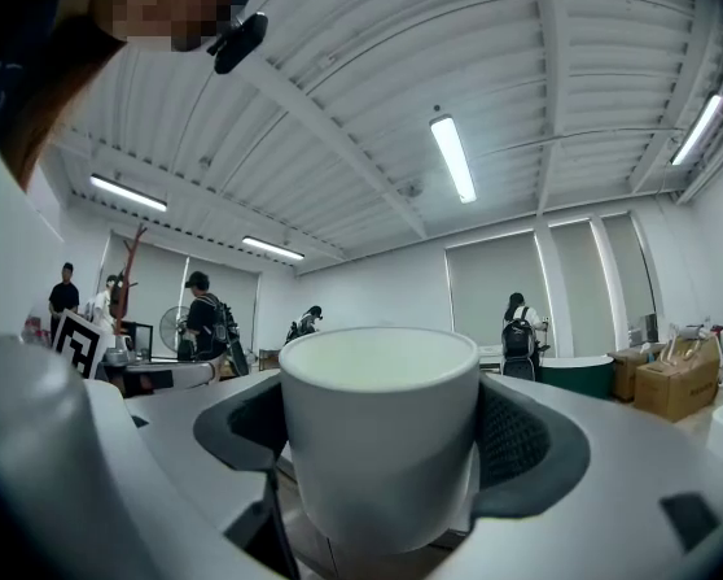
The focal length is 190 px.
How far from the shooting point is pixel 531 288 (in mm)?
2531

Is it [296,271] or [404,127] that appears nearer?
[404,127]

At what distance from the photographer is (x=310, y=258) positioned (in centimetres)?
530.9

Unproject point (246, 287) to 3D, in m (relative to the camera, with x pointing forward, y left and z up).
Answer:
(4.892, 3.051, 0.036)

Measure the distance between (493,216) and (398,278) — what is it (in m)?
2.155

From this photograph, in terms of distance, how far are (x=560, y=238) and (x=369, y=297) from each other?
3.850 metres

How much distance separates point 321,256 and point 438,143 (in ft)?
13.673

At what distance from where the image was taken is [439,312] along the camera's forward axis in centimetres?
339.0

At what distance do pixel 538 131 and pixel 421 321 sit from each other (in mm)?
3354

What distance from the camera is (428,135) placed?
5.306ft

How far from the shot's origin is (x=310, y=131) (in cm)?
162.8

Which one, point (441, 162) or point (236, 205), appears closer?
point (441, 162)

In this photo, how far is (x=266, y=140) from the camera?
5.574 ft

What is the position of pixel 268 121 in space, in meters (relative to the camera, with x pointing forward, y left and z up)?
(1.460, 0.955, 1.624)

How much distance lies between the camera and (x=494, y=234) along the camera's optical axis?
2988 mm

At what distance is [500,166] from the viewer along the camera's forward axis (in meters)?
1.861

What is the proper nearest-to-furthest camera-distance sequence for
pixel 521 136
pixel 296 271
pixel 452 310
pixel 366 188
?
pixel 521 136, pixel 366 188, pixel 452 310, pixel 296 271
